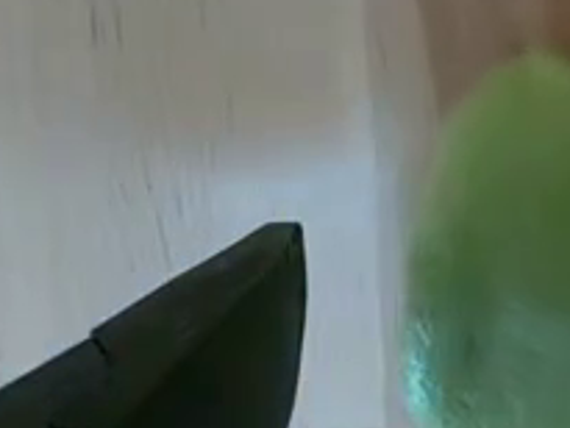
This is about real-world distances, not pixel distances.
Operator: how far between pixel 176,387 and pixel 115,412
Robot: 0.6cm.
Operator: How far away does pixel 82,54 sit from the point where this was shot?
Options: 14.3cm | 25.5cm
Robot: 14.3cm
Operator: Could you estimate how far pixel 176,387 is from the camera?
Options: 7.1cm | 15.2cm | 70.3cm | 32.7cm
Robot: 7.1cm
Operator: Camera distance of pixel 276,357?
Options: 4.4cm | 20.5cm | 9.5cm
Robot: 9.5cm
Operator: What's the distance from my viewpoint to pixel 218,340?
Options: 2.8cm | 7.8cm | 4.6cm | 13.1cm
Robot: 7.8cm
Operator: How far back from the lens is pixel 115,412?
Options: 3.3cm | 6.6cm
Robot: 6.6cm
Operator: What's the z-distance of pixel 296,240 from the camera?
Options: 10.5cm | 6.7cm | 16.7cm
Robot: 10.5cm
